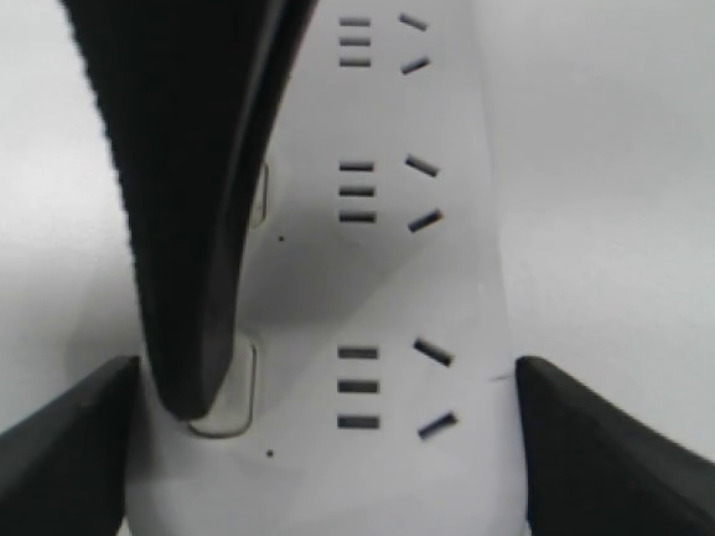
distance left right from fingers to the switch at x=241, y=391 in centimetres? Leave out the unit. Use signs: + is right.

-1.7

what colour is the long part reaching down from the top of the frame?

It's black.

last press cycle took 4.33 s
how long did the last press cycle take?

The last press cycle took 4.33 s.

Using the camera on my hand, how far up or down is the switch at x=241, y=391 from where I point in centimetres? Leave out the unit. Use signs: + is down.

-1.1

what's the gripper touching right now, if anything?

A switch on a power strip

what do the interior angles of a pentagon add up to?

540 degrees

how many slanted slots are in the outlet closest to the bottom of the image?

There are two slanted slots.

